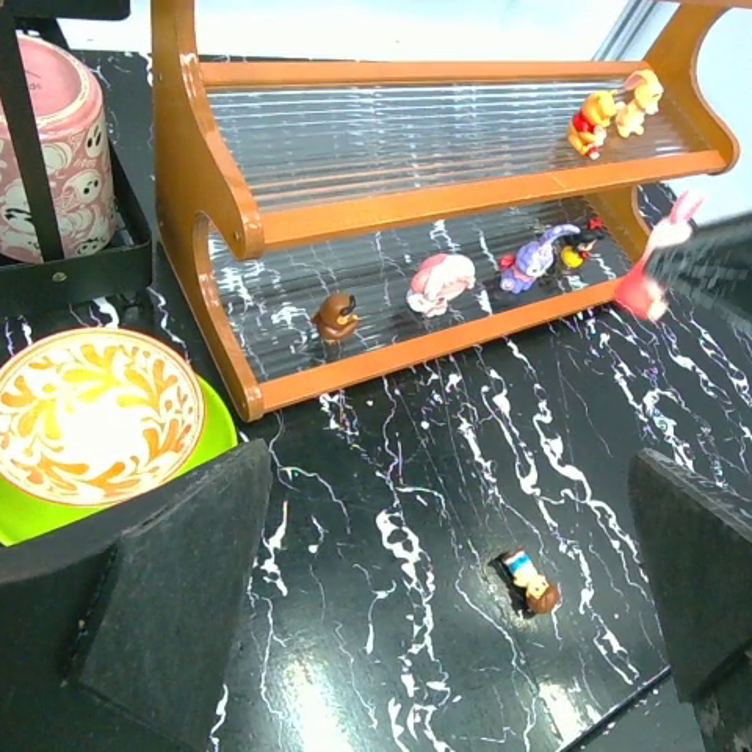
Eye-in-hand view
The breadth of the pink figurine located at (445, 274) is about 4 centimeters.
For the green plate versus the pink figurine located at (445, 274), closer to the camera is the green plate.
